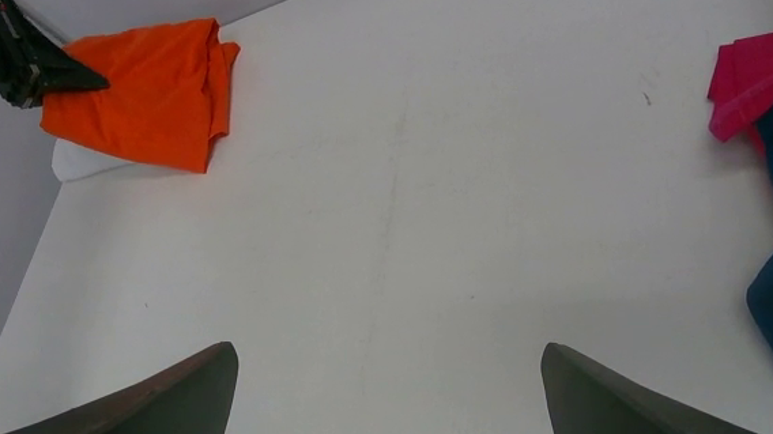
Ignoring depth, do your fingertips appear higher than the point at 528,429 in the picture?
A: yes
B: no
A
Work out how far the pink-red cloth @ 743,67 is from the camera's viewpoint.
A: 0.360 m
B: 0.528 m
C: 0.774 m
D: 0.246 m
A
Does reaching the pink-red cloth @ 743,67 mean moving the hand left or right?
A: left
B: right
B
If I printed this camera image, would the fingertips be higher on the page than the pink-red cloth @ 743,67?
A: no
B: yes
A
